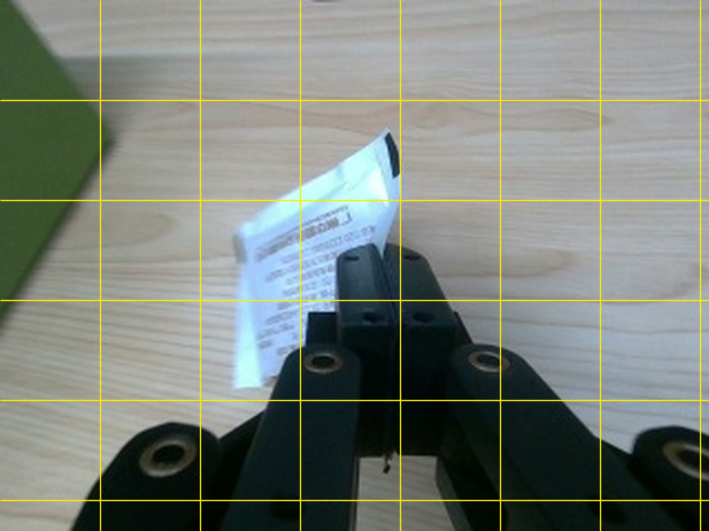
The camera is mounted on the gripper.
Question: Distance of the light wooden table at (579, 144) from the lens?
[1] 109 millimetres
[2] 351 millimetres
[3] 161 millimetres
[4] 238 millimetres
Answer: [3]

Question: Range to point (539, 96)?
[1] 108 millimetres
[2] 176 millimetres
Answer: [2]

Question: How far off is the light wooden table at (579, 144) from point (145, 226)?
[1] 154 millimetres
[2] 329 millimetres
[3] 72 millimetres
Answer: [1]

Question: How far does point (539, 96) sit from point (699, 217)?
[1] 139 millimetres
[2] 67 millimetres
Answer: [2]

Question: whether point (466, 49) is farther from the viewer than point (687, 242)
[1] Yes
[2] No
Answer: [1]

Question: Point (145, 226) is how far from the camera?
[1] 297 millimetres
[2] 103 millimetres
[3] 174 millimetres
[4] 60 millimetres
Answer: [3]

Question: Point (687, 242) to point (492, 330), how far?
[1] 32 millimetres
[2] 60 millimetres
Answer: [2]

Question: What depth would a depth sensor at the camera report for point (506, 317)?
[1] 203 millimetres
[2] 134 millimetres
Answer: [2]

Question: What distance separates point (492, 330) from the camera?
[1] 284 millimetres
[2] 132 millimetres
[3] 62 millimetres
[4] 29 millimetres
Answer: [2]

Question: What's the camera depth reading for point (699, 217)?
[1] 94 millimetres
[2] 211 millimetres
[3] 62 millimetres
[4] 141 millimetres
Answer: [4]

